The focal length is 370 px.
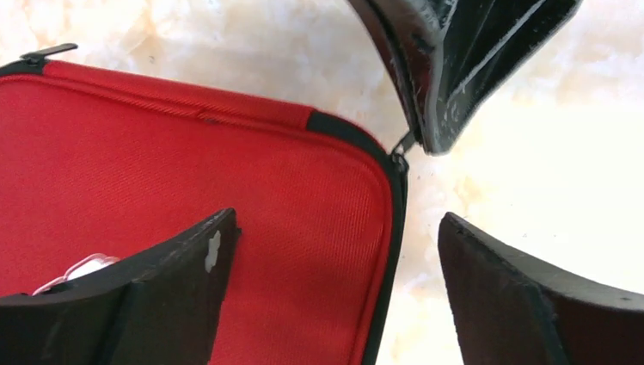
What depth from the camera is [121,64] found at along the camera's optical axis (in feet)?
0.994

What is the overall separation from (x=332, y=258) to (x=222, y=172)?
2.67 inches

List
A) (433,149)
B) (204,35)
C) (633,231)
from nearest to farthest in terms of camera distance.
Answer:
(433,149) → (633,231) → (204,35)

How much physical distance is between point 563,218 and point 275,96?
211 mm

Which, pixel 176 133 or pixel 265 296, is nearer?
pixel 265 296

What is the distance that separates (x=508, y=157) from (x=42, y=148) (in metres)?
0.278

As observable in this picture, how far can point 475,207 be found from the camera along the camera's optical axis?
0.793 ft

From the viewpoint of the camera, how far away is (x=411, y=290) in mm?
248

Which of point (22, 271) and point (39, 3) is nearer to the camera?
point (22, 271)

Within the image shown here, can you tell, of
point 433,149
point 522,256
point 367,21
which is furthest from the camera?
point 433,149

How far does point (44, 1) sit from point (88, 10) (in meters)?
0.047

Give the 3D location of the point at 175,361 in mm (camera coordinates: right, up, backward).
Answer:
(-38, -46, -97)

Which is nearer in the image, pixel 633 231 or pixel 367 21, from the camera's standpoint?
pixel 367 21

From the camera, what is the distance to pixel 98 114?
201 millimetres

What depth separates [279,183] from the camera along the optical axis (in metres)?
0.173

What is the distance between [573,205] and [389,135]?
12.5cm

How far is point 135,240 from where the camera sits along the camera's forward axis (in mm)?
192

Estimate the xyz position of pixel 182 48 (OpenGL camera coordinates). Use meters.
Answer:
(-0.109, 0.105, -0.292)

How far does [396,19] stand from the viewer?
0.098 m

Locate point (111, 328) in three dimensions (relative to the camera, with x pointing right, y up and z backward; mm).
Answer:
(-39, -27, -70)

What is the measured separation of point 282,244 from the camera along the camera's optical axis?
0.555ft

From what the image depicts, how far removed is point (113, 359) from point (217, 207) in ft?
0.369

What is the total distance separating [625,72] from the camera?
8.86 inches
